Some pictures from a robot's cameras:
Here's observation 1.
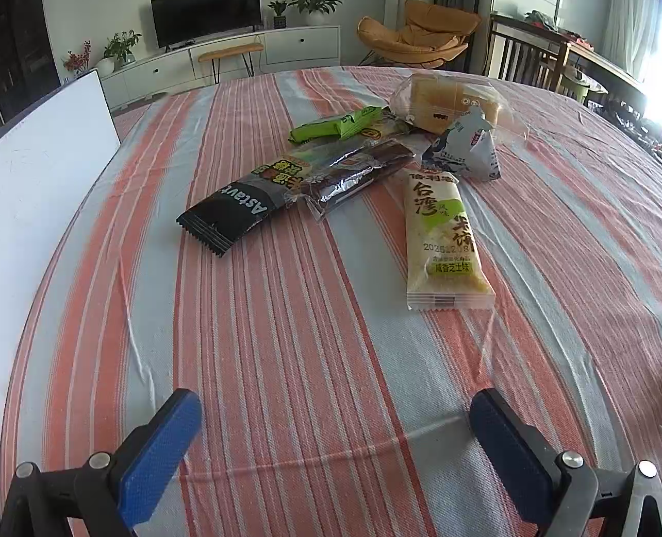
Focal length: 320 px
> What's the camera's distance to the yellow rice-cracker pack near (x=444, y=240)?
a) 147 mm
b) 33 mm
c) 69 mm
a
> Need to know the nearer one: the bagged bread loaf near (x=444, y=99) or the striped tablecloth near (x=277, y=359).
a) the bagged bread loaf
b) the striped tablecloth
b
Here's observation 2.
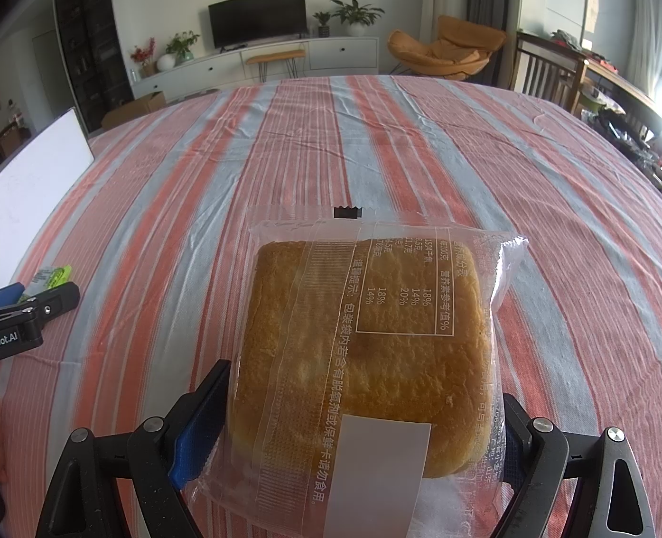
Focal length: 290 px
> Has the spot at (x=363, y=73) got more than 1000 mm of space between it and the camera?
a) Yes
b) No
a
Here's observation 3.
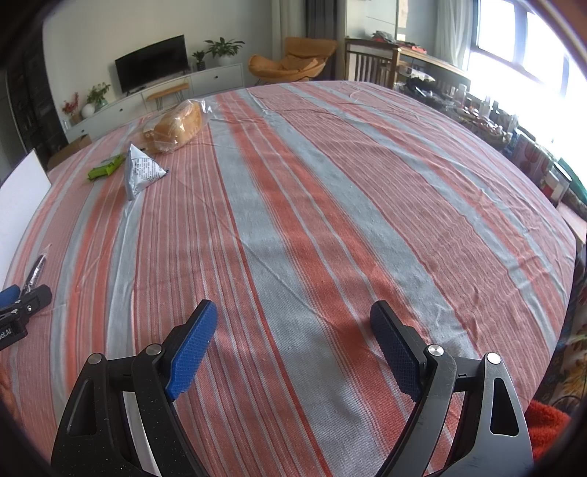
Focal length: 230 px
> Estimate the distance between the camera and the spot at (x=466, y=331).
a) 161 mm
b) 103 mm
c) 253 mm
b
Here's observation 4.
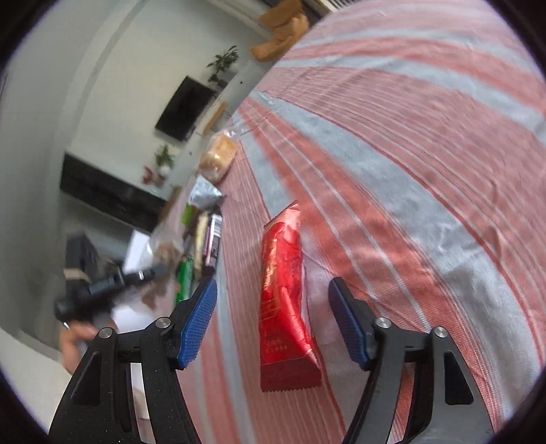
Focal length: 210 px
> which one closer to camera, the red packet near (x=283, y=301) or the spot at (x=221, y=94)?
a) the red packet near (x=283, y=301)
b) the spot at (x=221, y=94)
a
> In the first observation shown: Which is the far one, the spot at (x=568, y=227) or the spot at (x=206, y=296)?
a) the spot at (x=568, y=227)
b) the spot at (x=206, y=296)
a
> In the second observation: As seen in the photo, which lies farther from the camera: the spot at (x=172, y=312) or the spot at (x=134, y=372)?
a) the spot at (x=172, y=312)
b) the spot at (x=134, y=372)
a
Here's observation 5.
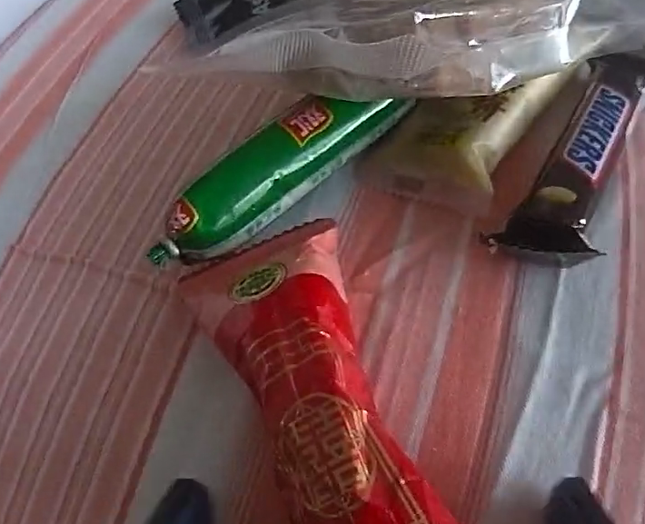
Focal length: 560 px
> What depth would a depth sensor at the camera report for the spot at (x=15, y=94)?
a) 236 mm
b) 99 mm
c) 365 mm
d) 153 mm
a
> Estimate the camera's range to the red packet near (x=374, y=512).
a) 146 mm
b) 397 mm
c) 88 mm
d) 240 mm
c
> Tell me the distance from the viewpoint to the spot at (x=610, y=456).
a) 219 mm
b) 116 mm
b
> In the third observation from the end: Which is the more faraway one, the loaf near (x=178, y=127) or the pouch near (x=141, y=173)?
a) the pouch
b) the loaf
b
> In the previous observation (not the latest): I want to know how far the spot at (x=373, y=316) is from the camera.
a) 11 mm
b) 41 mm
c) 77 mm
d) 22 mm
c
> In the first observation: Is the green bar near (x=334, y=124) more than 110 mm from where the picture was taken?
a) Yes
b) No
a
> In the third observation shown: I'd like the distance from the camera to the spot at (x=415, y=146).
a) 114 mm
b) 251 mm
b
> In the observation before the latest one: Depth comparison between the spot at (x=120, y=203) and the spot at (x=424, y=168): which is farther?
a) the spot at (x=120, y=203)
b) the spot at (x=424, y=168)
a
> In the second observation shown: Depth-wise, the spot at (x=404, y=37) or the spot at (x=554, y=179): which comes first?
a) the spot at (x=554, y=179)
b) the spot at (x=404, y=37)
a
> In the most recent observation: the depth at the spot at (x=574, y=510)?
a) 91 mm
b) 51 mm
a
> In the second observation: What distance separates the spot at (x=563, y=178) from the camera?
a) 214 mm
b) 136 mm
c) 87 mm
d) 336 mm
a
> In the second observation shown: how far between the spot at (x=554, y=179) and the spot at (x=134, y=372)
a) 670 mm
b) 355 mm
b
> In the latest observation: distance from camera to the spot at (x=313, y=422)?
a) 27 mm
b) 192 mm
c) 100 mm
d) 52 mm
c
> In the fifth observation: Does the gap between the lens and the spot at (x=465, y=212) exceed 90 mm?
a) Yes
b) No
a
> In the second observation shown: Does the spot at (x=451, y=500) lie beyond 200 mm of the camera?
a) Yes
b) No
b
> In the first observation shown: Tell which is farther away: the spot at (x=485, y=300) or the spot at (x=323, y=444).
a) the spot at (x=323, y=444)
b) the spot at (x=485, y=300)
b
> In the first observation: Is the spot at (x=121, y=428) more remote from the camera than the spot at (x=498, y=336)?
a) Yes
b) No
b
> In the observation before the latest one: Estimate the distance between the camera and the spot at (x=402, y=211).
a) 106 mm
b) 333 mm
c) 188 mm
a
